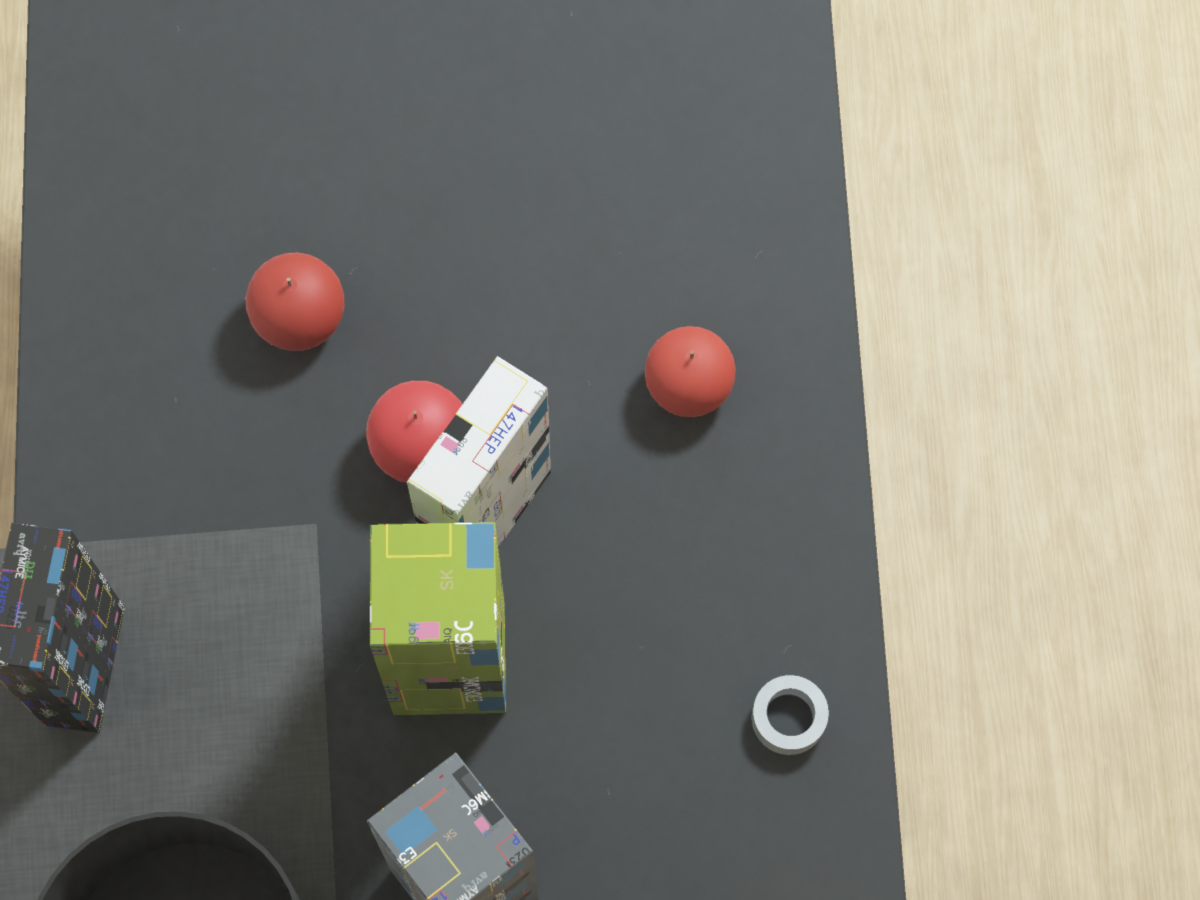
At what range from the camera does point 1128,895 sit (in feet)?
7.242

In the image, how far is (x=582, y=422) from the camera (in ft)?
5.602

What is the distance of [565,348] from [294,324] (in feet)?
0.621

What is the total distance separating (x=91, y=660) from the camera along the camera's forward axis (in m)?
1.586

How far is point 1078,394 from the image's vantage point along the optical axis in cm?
235.3

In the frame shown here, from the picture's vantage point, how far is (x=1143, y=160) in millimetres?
2429

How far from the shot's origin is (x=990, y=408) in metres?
2.348

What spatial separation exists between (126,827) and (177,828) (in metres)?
0.040

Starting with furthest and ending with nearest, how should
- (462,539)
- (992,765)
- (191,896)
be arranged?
1. (992,765)
2. (191,896)
3. (462,539)

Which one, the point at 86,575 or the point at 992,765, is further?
the point at 992,765

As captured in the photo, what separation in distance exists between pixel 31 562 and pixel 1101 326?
1.224m

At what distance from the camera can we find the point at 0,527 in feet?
7.561

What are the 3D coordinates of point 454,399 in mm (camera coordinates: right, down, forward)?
(-97, -34, 1660)

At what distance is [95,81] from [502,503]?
45.8 centimetres

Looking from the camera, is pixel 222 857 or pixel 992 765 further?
pixel 992 765

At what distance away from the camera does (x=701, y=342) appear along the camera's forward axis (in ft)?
5.473

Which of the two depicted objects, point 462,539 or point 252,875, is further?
point 252,875

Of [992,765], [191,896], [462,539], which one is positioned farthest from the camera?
[992,765]

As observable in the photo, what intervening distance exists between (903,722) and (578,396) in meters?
0.676

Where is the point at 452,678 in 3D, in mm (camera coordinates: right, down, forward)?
(-91, 142, 1544)

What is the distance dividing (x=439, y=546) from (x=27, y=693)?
28.2cm

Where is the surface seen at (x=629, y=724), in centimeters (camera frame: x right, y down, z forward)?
(1.9, 18.1, 164.3)

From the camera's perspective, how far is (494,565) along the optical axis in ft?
4.830
